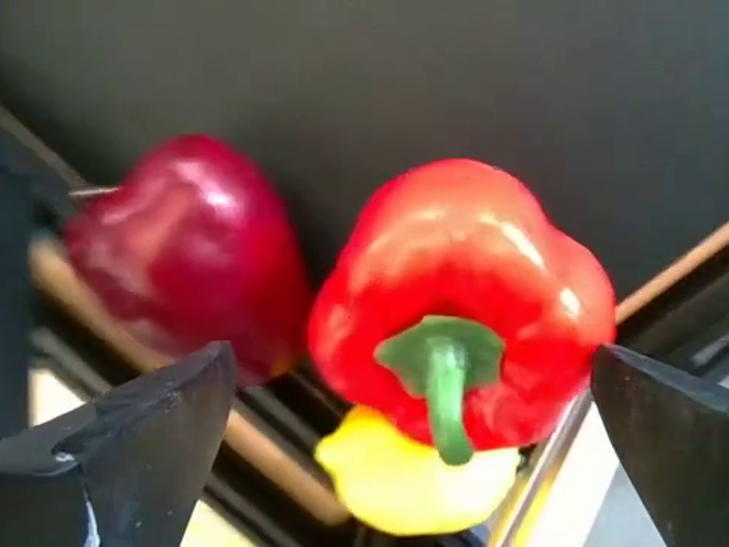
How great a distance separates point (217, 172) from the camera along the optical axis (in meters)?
0.14

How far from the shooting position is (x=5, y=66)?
196mm

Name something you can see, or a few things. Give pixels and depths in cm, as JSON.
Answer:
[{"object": "dark red apple", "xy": [190, 249], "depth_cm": 13.3}, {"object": "lemon", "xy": [416, 474], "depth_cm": 15.6}, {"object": "red bell pepper", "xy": [460, 310], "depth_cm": 10.7}]

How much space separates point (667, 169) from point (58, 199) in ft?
0.72

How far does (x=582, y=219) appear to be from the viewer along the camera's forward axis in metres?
0.17

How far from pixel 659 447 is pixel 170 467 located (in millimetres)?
77

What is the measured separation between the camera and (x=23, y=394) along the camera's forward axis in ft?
0.45

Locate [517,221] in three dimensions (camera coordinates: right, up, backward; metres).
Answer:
(0.032, 0.011, -0.105)

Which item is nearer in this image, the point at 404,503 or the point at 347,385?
the point at 347,385

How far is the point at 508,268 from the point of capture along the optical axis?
0.10 metres

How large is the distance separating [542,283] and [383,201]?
4.1 cm

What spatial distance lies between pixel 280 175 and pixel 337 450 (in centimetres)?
10.4

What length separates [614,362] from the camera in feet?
0.30

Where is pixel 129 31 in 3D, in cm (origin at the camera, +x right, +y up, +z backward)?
(-8.9, 9.2, -18.3)

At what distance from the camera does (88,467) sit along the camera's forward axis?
58mm

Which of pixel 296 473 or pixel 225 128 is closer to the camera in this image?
pixel 225 128

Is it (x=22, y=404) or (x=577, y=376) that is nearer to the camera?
(x=577, y=376)

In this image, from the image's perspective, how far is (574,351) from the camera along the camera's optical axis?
0.10 metres
